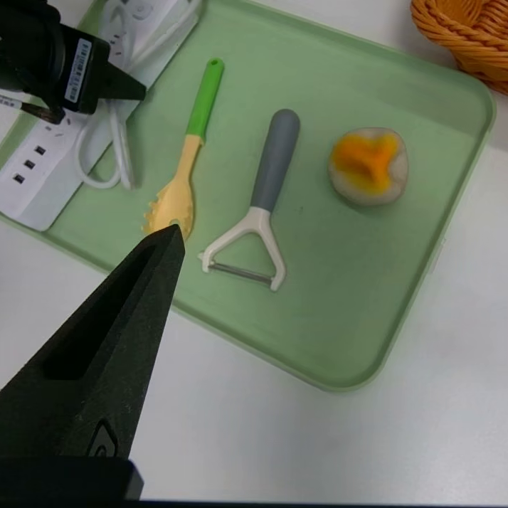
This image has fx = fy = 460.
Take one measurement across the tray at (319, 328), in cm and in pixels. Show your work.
Physical span ~ 27.2 cm
Edges: (187, 315), (334, 31)
Apparent span = sqrt((334 - 187)**2 + (315 - 31)**2) = 320 px
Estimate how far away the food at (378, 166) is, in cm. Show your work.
Physical span ~ 5.8 cm
Edges: (329, 166), (408, 166)
Apparent span = 408 - 329 = 79 px
Distance from the camera = focal length * physical span / apparent span = 460 * 5.8 / 79 = 33.8 cm
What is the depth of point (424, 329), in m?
0.34
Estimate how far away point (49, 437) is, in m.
0.06
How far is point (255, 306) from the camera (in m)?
0.35
